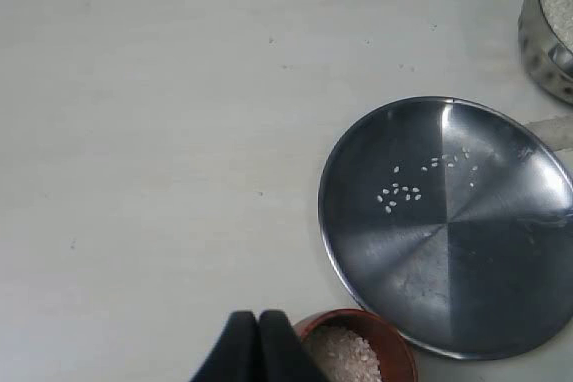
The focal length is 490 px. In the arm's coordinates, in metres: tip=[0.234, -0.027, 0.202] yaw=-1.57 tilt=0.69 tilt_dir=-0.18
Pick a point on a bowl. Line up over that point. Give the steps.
Bowl: pixel (547, 59)
Where the gripper would land: (207, 368)
Gap right in the image ≈ 0.254 m
Gap up in the image ≈ 0.228 m
Image right, in the arm's axes = (cos(yaw), sin(yaw)) = (cos(-1.57), sin(-1.57)) = (0.001, -1.000)
Image up, in the arm's axes = (-sin(yaw), cos(yaw)) = (1.000, 0.001)
Move = gap right * image right + gap up * image up = 0.254 * (0.001, -1.000) + 0.228 * (1.000, 0.001) = (0.228, -0.254) m
New position = tip + move = (0.234, -0.027) + (0.228, -0.254) = (0.462, -0.281) m
Distance to move = sqrt(0.228^2 + (-0.254)^2) = 0.341 m
Lined up to begin with (within 0.02 m)? 0.341 >= 0.02, so no
